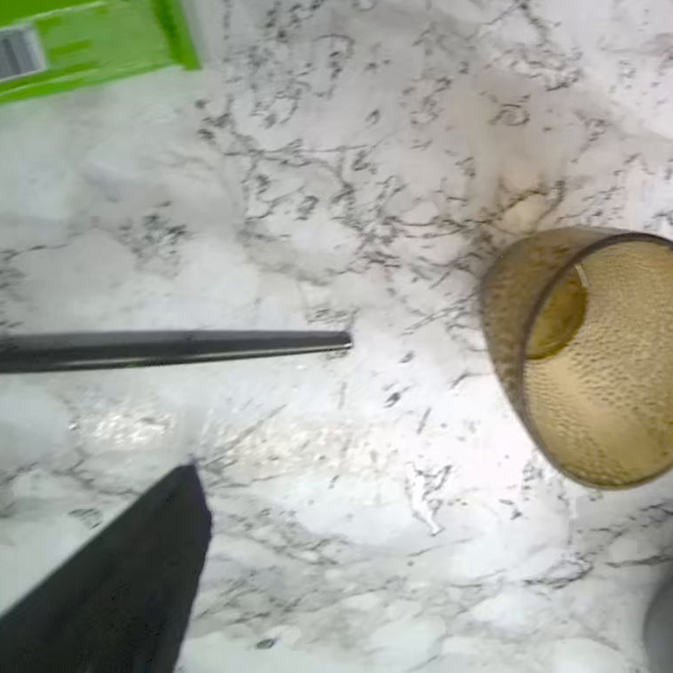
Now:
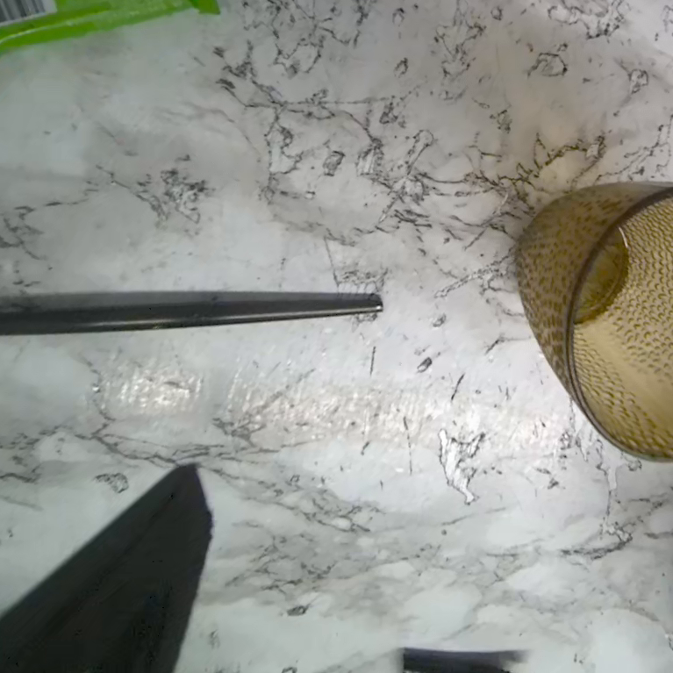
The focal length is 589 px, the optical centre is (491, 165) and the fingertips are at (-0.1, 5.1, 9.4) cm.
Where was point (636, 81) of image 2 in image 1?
[593, 129]
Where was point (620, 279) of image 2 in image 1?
[580, 316]
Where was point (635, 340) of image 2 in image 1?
[592, 374]
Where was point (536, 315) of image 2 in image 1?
[494, 352]
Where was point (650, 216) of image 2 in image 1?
[605, 257]
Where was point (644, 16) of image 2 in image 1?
[600, 70]
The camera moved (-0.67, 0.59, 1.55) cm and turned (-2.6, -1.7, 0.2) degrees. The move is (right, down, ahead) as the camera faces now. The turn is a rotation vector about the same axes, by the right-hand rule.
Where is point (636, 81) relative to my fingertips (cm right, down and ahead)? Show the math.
Same point in image 1: (593, 129)
Lens distortion: small
Without the rotation = (593, 129) rotated by (2.6, 1.7, -0.2) degrees = (611, 101)
Shift in x = 611 - 636 = -25 px
Pixels from centre = 611 - 491 = 120 px
Depth = (focal length × move right - pixels from centre × move ahead) / shift = (589 × (-0.67) - 120 × 1.55) / (-25) = (-394.63 - 186) / (-25) = -580.63 / (-25) = 23.2 cm
Right of the camera ≈ 5.7 cm
Down from the camera ≈ -3.1 cm
Offset = (right, down, depth) - fingertips = (5.7, -3.1, 23.2) - (-0.1, 5.1, 9.4) = (5.8, -8.2, 13.8) cm
Is that point where the fingertips would close? no
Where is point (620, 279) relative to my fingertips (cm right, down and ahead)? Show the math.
Same point in image 1: (580, 316)
Lens distortion: small
Without the rotation = (580, 316) rotated by (2.6, 1.7, -0.2) degrees = (597, 288)
Shift in x = 597 - 620 = -23 px
Pixels from centre = 597 - 491 = 106 px
Depth = (focal length × move right - pixels from centre × move ahead) / shift = (589 × (-0.67) - 106 × 1.55) / (-23) = (-394.63 - 164.3) / (-23) = -558.93 / (-23) = 24.3 cm
Right of the camera ≈ 5.3 cm
Down from the camera ≈ 4.4 cm
Offset = (right, down, depth) - fingertips = (5.3, 4.4, 24.3) - (-0.1, 5.1, 9.4) = (5.4, -0.7, 14.9) cm
Is that point where the fingertips would close? no
